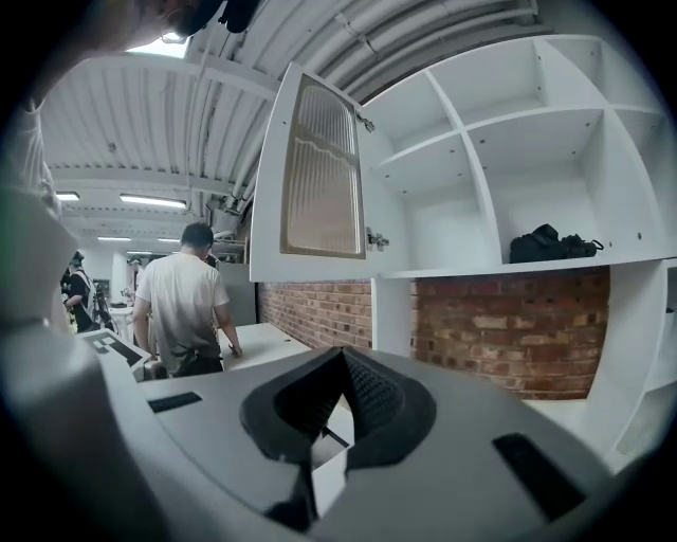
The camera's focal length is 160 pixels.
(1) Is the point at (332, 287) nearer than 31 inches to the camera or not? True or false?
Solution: False
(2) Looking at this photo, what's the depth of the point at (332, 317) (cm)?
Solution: 100.8 centimetres
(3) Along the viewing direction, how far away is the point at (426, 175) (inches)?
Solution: 16.9 inches
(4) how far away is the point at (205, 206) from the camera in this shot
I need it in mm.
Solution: 2535 millimetres
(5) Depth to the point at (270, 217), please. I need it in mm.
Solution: 240 millimetres
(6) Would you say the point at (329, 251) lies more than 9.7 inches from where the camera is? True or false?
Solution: True
